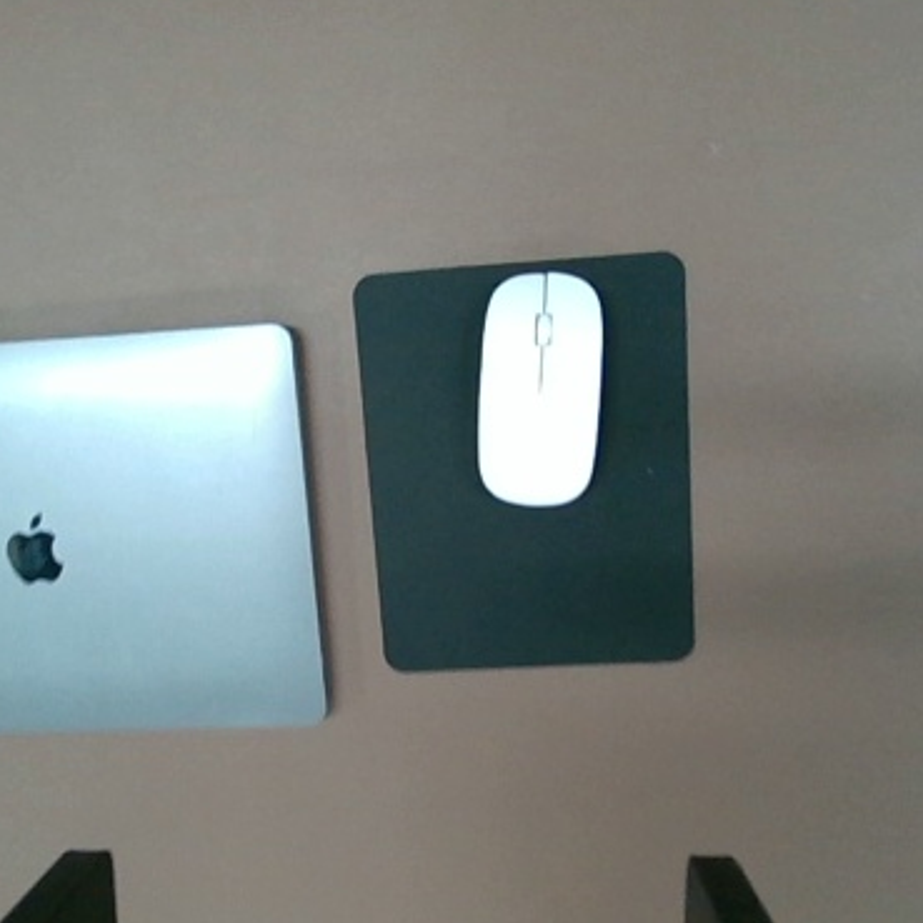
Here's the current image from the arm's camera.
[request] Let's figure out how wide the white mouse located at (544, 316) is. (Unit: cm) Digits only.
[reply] 5.7
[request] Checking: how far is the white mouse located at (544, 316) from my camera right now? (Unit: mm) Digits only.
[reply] 460
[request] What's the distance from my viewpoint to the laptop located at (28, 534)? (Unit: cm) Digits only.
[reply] 51.5
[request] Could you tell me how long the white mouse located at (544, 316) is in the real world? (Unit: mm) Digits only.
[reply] 112
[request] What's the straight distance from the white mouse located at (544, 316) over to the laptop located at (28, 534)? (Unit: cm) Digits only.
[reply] 29.4
